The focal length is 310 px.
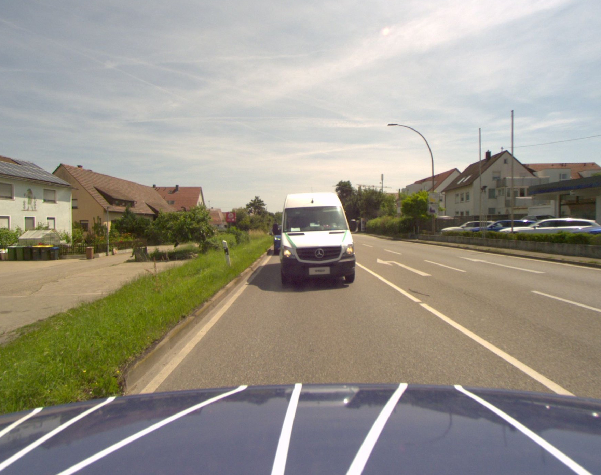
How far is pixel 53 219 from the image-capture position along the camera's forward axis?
3121cm

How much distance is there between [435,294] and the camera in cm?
716

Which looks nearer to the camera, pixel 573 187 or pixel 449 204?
pixel 573 187

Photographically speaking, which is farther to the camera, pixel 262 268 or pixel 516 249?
pixel 516 249

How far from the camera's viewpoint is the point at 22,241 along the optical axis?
24964 mm

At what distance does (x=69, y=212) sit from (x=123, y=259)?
51.1 ft

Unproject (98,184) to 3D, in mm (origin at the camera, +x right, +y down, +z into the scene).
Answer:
(-27979, -7302, 42678)

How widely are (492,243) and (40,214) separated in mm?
37474

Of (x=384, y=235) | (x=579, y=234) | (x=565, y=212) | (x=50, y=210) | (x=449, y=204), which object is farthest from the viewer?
(x=449, y=204)

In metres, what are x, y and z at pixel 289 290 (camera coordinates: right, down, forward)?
(-0.30, 1.36, 8.04)

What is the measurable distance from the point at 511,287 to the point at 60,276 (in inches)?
749

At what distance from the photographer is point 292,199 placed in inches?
376

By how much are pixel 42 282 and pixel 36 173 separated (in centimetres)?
2364

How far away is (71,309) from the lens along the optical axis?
863 centimetres

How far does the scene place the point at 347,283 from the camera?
8160 millimetres

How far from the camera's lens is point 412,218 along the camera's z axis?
100 feet

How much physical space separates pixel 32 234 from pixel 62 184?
8.86 m

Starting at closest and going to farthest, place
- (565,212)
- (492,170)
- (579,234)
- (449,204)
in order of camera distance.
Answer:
1. (579,234)
2. (565,212)
3. (492,170)
4. (449,204)

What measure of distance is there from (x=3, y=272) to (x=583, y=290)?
2583cm

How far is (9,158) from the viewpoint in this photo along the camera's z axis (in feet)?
101

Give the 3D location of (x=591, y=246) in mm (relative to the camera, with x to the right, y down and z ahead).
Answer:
(10722, 306, 11554)

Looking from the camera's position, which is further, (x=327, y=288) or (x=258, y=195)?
(x=258, y=195)

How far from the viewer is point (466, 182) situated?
47.3 metres
